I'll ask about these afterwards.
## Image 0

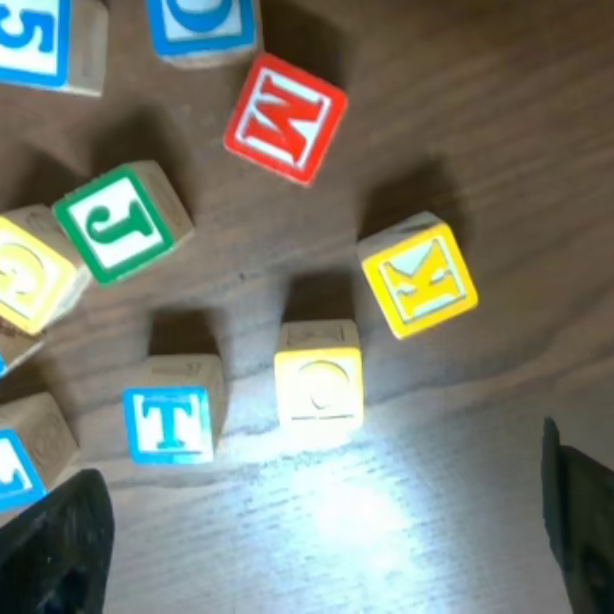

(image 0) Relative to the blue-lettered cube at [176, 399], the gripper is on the right.
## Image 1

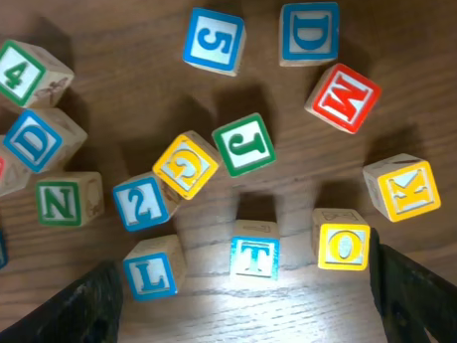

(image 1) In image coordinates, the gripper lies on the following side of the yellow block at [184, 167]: right.
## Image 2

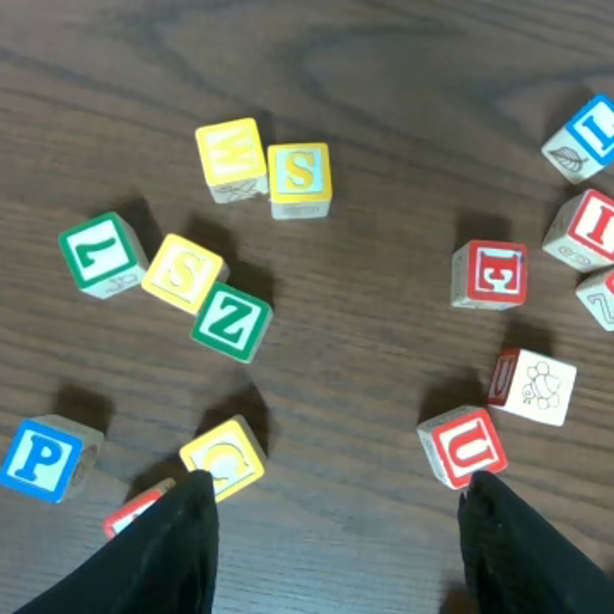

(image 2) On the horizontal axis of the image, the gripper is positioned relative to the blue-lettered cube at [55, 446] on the right.
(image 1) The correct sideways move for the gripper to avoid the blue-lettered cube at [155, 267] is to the right.
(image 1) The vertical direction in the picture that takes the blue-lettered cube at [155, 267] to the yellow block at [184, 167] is up.
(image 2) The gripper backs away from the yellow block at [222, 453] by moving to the right.
